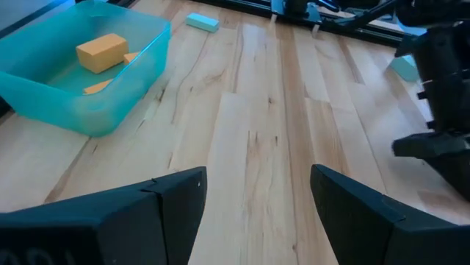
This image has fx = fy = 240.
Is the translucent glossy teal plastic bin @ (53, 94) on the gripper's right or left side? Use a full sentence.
Measured against the claw, the translucent glossy teal plastic bin @ (53, 94) lies left.
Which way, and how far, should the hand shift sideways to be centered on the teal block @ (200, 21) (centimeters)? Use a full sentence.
The side offset from the fingertips to the teal block @ (200, 21) works out to 8.6cm left.
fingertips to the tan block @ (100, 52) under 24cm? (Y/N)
N
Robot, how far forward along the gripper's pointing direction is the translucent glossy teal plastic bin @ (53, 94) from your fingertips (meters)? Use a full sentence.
Counting only the direction the gripper points, the translucent glossy teal plastic bin @ (53, 94) is ahead of the jaw tips by 0.112m.
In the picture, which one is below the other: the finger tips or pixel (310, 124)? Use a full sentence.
The finger tips appear below pixel (310, 124) in the picture.
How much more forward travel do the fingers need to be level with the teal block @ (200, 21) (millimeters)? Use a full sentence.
Looking down the gripper's axis, the fingertips are behind the teal block @ (200, 21) by 421mm.
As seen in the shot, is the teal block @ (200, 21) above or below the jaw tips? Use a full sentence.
In the shot, the teal block @ (200, 21) is above the jaw tips.
